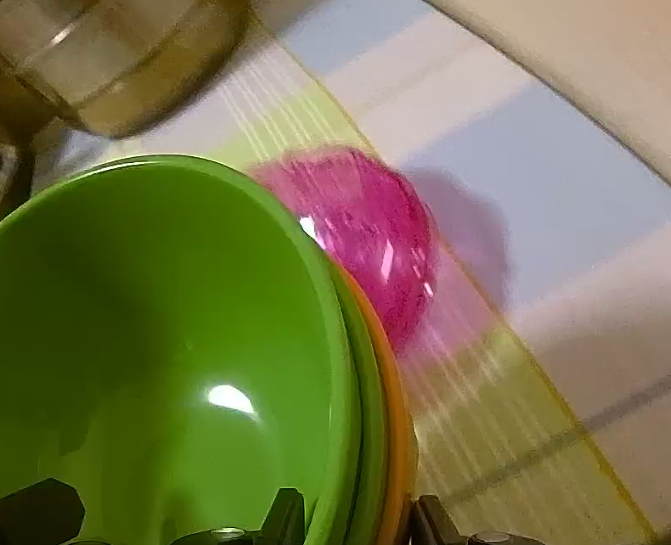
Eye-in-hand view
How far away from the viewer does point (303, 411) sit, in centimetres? 16.6cm
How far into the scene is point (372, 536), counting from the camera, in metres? 0.106m
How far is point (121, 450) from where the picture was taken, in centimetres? 19.3cm
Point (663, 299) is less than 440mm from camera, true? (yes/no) yes
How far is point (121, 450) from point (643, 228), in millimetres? 278mm
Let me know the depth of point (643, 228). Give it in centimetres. 31.6cm
